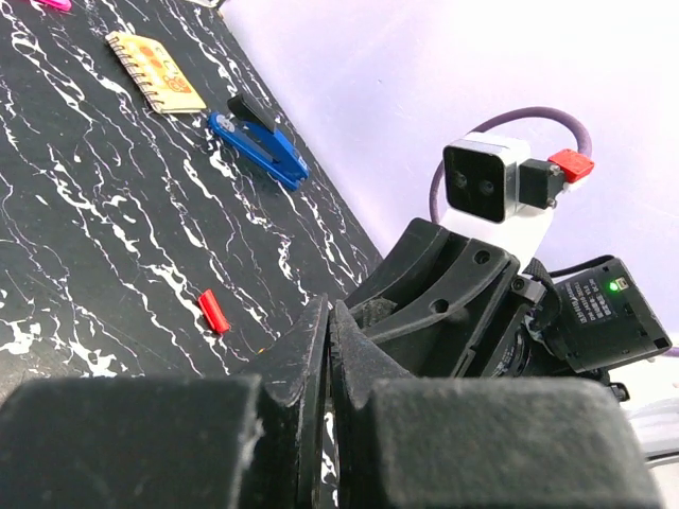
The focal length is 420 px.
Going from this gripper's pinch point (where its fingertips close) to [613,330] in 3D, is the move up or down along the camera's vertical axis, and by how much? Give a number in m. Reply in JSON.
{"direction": "down", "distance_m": 0.024}

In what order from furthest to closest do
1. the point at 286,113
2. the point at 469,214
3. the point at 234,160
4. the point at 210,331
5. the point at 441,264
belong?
the point at 286,113 → the point at 234,160 → the point at 210,331 → the point at 469,214 → the point at 441,264

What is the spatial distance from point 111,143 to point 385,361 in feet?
1.33

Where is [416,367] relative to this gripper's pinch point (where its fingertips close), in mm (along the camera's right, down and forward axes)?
(44, 36, 57)

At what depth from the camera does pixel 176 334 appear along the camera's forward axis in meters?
0.35

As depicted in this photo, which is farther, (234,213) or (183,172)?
(234,213)

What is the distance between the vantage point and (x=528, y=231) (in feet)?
0.73

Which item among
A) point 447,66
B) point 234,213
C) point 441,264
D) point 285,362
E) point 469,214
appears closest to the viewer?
point 285,362

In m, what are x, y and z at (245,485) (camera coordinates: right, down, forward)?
(-0.008, 0.020, 0.037)

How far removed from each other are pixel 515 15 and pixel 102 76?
0.55 meters

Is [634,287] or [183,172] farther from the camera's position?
[183,172]

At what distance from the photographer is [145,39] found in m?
0.50

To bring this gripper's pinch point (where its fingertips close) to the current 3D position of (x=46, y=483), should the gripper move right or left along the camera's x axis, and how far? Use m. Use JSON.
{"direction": "left", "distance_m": 0.019}

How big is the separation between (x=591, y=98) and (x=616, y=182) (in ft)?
0.41

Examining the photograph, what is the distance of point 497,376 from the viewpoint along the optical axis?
232 millimetres

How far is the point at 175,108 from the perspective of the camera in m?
0.48

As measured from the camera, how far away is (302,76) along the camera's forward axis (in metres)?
0.74

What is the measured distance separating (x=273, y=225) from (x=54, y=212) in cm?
25.2

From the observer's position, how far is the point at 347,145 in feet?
2.43

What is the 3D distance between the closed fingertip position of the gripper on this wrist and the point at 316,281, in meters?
0.39

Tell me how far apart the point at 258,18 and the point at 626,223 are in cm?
69.2

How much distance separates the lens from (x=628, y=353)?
0.24 meters

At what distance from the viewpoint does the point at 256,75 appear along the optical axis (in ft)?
2.29

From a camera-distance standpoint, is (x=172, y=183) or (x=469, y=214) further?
(x=172, y=183)

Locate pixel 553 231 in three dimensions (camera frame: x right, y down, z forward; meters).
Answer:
(0.342, -0.039, 0.640)

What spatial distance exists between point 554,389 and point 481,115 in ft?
2.23

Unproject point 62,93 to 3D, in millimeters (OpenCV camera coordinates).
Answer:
(-253, -153, 385)
